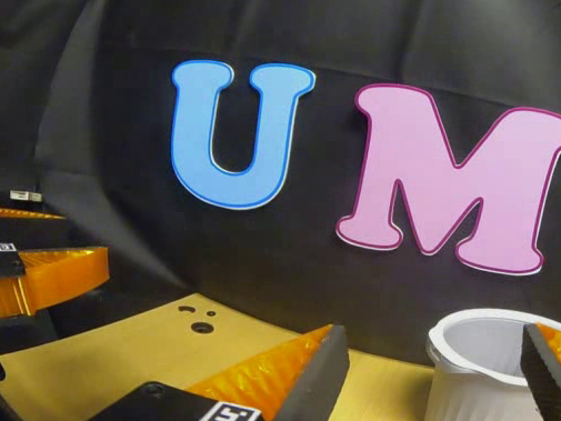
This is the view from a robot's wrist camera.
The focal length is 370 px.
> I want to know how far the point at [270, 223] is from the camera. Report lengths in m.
0.676 m
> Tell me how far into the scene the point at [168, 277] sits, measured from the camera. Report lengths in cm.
85.7 cm
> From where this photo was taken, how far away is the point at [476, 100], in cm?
44.9 cm
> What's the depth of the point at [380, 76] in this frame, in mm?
512 mm
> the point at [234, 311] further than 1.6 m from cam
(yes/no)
No
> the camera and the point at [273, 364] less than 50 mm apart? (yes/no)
No
